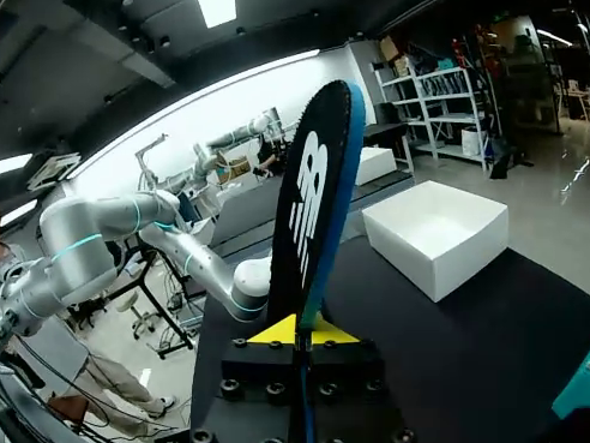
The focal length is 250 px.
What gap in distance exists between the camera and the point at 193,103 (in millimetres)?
4046

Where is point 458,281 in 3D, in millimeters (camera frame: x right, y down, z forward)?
(409, 151, 523)

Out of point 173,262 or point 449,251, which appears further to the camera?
point 173,262

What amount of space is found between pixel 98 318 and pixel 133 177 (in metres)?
2.699

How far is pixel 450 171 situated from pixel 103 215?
381.0cm

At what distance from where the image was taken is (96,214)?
0.386 meters

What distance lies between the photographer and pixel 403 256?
0.624 meters

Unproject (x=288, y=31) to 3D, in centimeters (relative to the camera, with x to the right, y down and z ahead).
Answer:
(-16.4, -361.0, 381.3)

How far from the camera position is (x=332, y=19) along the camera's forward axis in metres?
3.802

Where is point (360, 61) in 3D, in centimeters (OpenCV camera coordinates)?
(126.8, -318.3, 417.2)

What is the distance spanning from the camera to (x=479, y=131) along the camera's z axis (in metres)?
2.482

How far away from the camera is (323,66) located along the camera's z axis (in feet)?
13.711

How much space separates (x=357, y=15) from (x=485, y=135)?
126.84 inches

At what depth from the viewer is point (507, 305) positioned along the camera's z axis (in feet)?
1.317

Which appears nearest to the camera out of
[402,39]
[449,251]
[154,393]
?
[449,251]

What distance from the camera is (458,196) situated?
0.677 meters

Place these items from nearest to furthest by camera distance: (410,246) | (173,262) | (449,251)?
1. (449,251)
2. (410,246)
3. (173,262)

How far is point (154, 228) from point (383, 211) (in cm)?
73.7

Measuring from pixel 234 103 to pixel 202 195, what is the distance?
1763 millimetres

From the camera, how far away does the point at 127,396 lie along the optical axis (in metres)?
0.978

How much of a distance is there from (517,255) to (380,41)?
5.152m

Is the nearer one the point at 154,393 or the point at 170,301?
the point at 154,393

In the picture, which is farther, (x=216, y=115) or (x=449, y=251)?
(x=216, y=115)
